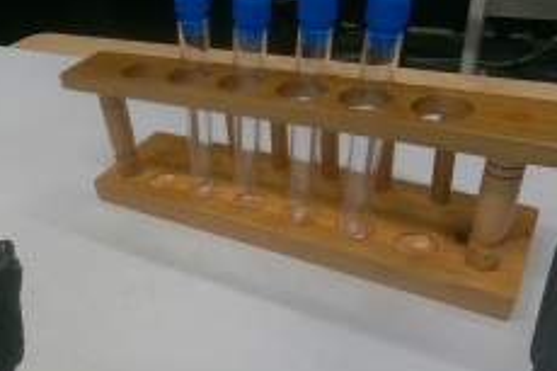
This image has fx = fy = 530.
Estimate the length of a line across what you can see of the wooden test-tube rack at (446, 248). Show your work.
Actual size ~ 22.8 cm
Edge pixels: (117, 161), (533, 210)
Size in pixels = sqrt((533 - 117)**2 + (210 - 161)**2) = 419 px
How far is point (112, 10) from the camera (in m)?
1.626
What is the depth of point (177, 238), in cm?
29.8
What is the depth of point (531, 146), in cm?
17.9
